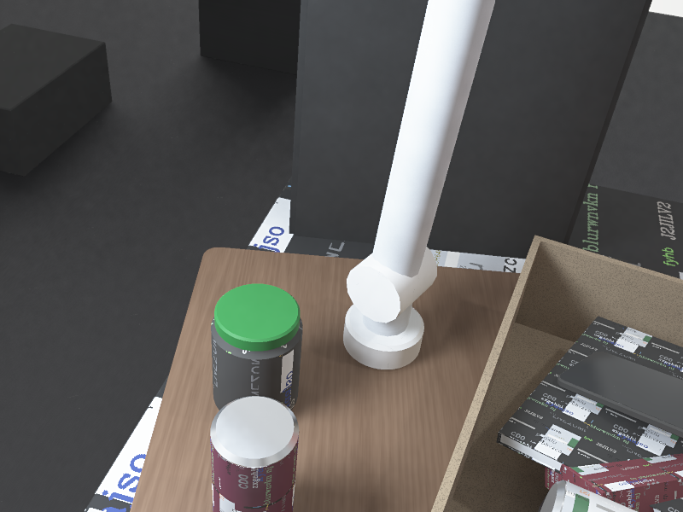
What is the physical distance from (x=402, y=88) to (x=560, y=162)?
0.207m

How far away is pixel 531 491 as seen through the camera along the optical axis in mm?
672

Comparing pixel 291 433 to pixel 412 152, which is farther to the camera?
pixel 412 152

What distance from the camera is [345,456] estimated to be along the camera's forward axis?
0.688 metres

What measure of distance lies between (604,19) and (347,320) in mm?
404

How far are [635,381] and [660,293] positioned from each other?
0.463ft

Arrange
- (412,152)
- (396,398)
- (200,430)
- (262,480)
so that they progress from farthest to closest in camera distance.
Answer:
(396,398) > (200,430) > (412,152) > (262,480)

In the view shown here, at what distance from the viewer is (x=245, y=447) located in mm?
539

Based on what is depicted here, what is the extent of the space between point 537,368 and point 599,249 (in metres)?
0.262

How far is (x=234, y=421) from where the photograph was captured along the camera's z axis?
0.556 metres

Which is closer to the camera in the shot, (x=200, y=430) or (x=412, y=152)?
(x=412, y=152)

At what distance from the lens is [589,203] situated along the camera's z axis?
1066 mm

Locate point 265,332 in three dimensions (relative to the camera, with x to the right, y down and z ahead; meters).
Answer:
(-0.065, 0.066, 0.642)

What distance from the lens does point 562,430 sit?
0.619 meters

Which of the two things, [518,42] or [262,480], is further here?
[518,42]

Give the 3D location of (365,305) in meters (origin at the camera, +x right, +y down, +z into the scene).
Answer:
(0.024, 0.050, 0.740)

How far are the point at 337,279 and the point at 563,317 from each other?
26.1 cm

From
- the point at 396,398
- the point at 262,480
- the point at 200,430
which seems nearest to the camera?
the point at 262,480

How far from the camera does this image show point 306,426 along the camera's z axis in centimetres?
71.1

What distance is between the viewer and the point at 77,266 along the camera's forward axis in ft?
7.495

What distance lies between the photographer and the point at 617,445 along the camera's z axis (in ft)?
1.990

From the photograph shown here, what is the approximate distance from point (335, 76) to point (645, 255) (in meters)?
0.481

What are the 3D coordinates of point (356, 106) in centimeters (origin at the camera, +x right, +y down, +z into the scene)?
(1.7, -16.7, 83.0)
